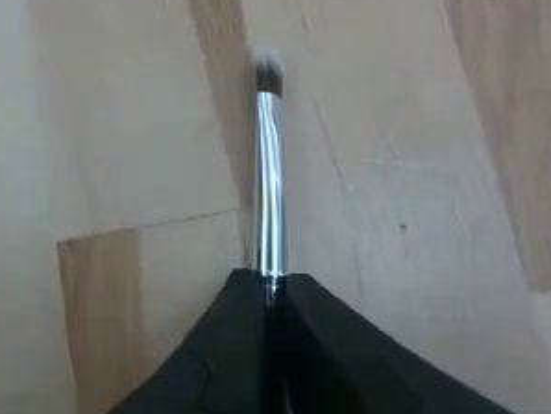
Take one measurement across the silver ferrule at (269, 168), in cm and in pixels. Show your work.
True size ≈ 3.7 cm
Edges: (269, 93), (269, 302)
Apparent size = 302 - 93 = 209 px
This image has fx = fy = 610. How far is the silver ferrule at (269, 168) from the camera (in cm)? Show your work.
Depth = focal length · true size / apparent size = 610 · 3.7 / 209 = 10.8 cm
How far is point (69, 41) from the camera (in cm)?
11.0
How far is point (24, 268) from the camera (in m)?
0.101
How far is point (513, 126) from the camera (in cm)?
11.3
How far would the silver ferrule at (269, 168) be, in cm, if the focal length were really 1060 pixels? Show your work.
Depth = focal length · true size / apparent size = 1060 · 3.7 / 209 = 18.8 cm
